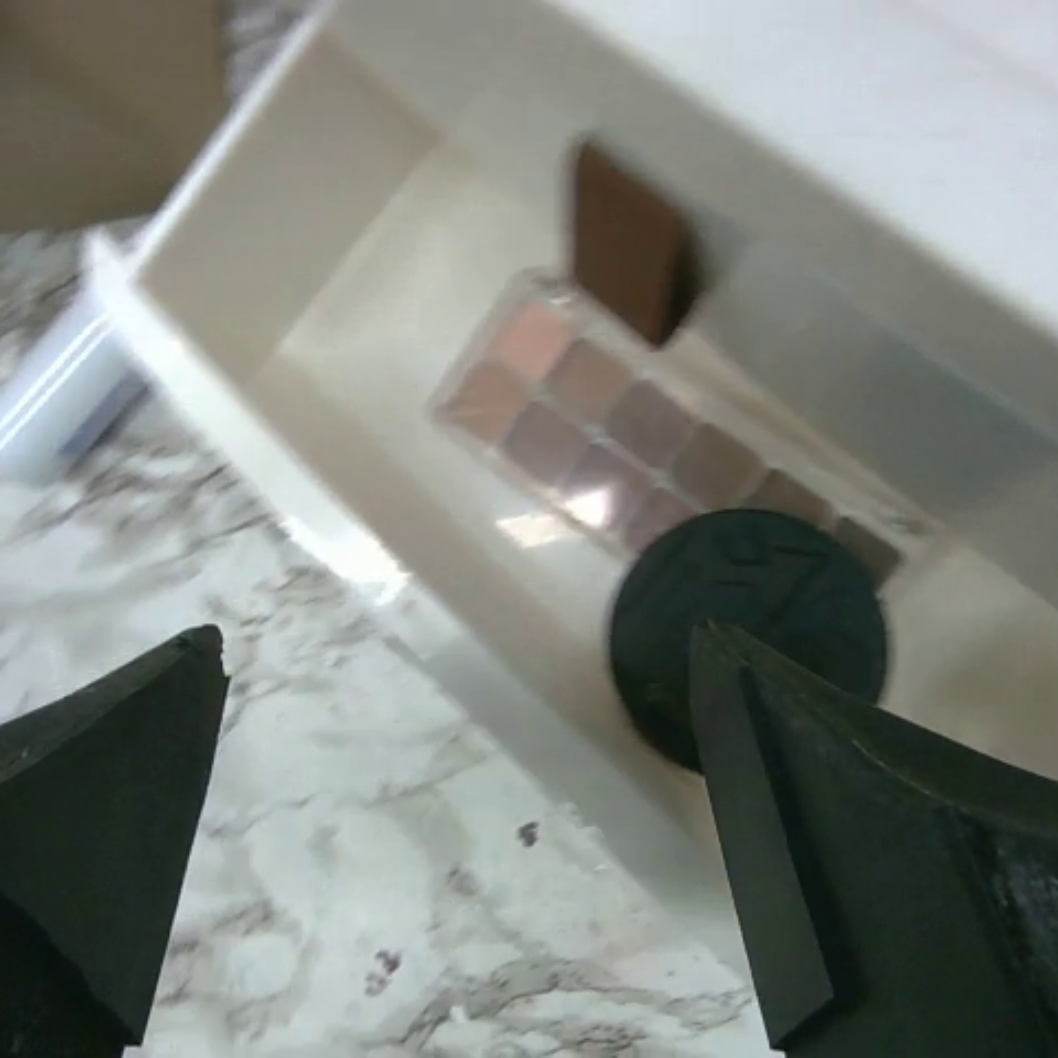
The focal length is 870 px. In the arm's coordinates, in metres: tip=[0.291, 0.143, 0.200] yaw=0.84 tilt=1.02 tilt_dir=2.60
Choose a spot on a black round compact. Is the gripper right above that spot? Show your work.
Black round compact: at (759, 571)
Spot straight below the gripper: (543, 646)
Offset right in the image ≈ 0.049 m
Offset up in the image ≈ 0.016 m
Image right, in the arm's axes = (cos(yaw), sin(yaw)) = (cos(0.84), sin(0.84)) = (0.667, 0.745)
Image up, in the arm's axes = (-sin(yaw), cos(yaw)) = (-0.745, 0.667)
Move = offset right · image right + offset up · image up = 0.049 · (0.667, 0.745) + 0.016 · (-0.745, 0.667) = (0.021, 0.047) m
Target = tip + move = (0.291, 0.143) + (0.021, 0.047) = (0.312, 0.190) m
Length of the move = √(0.021² + 0.047²) = 0.051 m
Lined up (within 0.02 m)? 0.051 ≥ 0.02, so no
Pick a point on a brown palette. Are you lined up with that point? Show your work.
Brown palette: at (543, 397)
Spot straight below the gripper: (543, 646)
Offset right in the image ≈ -0.008 m
Offset up in the image ≈ 0.070 m
Image right, in the arm's axes = (cos(yaw), sin(yaw)) = (cos(0.84), sin(0.84)) = (0.667, 0.745)
Image up, in the arm's axes = (-sin(yaw), cos(yaw)) = (-0.745, 0.667)
Move = offset right · image right + offset up · image up = -0.008 · (0.667, 0.745) + 0.070 · (-0.745, 0.667) = (-0.057, 0.041) m
Target = tip + move = (0.291, 0.143) + (-0.057, 0.041) = (0.234, 0.184) m
Length of the move = √((-0.057)² + 0.041²) = 0.070 m
Lined up (within 0.02 m)? 0.070 ≥ 0.02, so no
